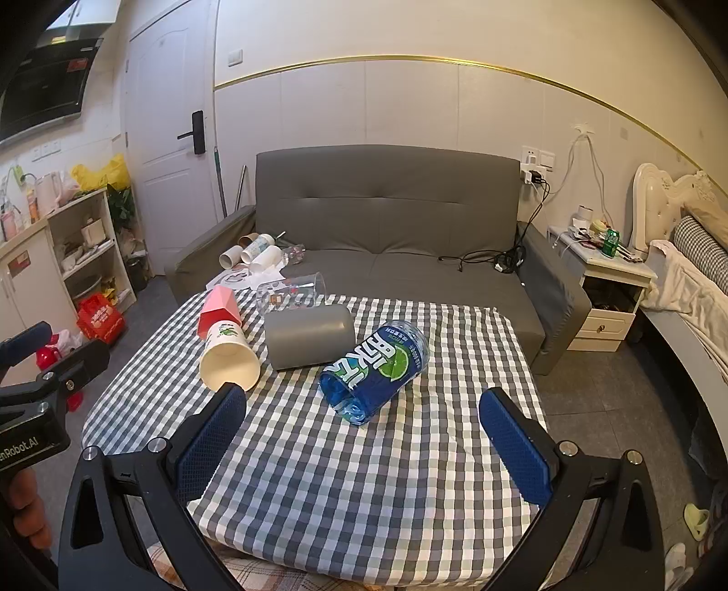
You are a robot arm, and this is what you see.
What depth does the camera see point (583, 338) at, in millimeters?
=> 988 mm.
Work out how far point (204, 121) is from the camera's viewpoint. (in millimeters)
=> 1078 mm.
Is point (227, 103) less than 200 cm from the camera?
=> Yes.
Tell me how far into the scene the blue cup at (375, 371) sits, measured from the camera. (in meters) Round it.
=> 0.25 m.
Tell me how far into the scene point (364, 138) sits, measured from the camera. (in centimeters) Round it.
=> 107 cm.
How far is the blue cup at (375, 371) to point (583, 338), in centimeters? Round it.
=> 123 cm.
